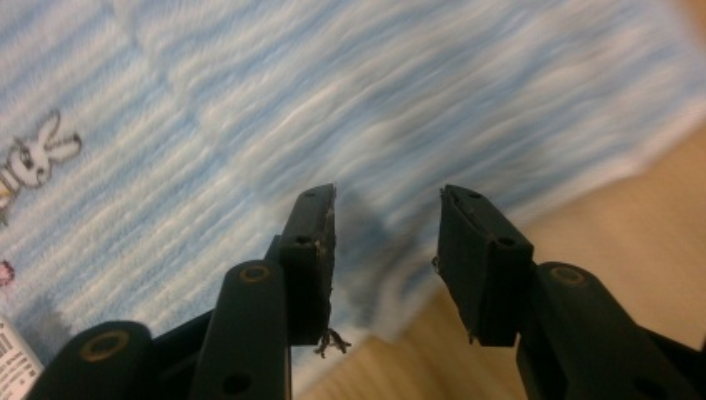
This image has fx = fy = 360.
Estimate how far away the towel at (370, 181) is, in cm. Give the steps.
Physical span ≈ 20.8 cm
Edge pixels: (49, 181), (611, 181)
Span in pixels = 611 - 49 = 562 px
Depth = focal length * physical span / span in pixels = 360 * 20.8 / 562 = 13.3 cm
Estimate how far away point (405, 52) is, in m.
0.136
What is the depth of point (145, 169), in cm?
13.4
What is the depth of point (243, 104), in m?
0.135
